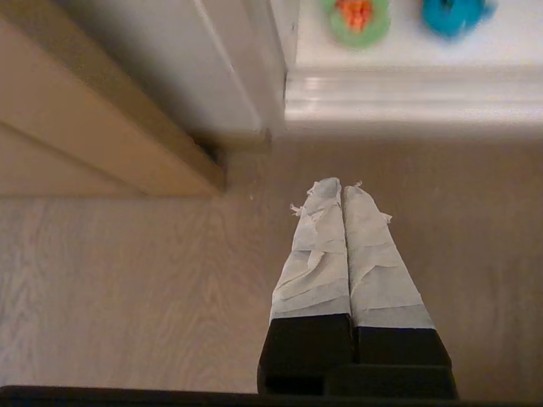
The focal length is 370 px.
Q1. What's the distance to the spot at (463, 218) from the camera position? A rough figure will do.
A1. 640mm

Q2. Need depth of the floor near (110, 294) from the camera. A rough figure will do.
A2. 729mm

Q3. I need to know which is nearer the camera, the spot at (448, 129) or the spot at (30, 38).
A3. the spot at (30, 38)

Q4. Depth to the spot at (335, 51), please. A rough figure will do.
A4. 672mm

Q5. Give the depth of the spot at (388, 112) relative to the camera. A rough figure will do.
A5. 640mm

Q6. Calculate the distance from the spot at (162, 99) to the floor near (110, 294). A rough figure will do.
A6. 396mm

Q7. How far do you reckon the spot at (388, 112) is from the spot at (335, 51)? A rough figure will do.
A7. 154mm

